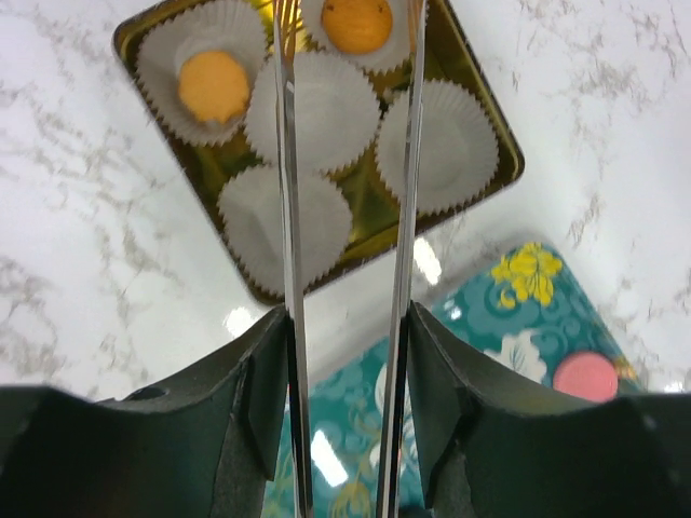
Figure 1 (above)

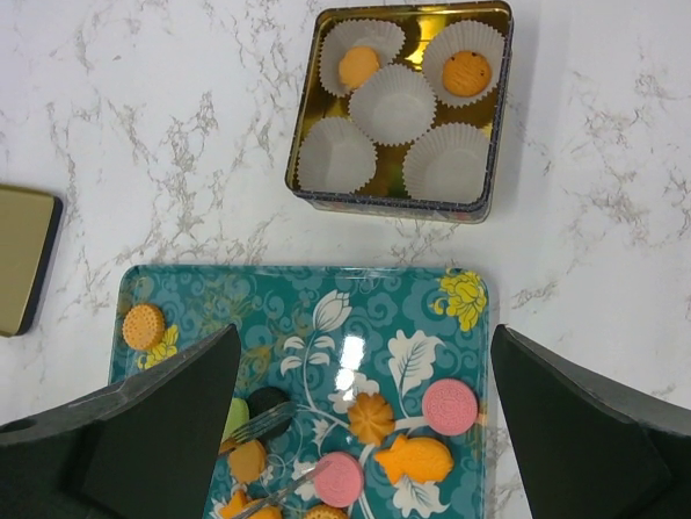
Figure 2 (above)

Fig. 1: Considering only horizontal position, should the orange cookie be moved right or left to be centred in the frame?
right

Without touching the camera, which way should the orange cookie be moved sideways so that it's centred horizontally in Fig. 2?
left

